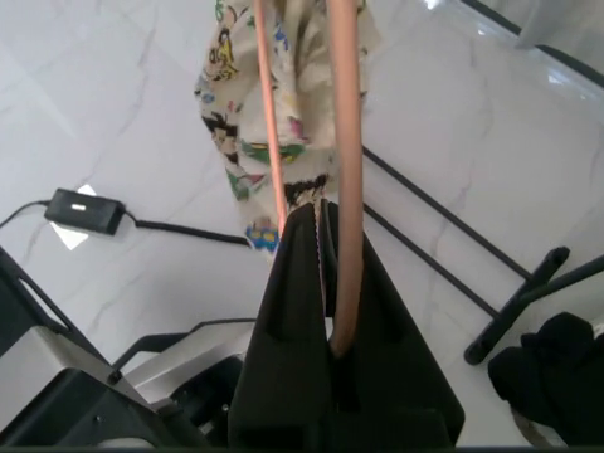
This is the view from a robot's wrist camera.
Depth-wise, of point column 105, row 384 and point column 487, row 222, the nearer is point column 105, row 384.
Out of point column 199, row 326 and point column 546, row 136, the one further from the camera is point column 546, row 136.
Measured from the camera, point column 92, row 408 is 0.345 m away.
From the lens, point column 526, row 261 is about 1.108 m away.
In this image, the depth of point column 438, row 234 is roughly 1.137 m.
